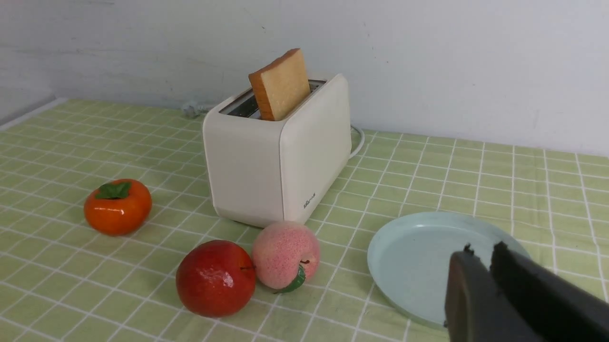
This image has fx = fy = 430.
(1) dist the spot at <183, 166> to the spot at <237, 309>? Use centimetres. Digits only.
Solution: 38.4
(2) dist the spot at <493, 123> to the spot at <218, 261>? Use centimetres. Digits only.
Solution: 53.9
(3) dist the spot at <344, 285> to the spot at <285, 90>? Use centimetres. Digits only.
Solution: 24.4
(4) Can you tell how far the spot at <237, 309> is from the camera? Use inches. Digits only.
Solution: 18.0
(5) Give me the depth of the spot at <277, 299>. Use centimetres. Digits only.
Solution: 49.3
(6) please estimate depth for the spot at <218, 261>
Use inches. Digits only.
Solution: 17.5
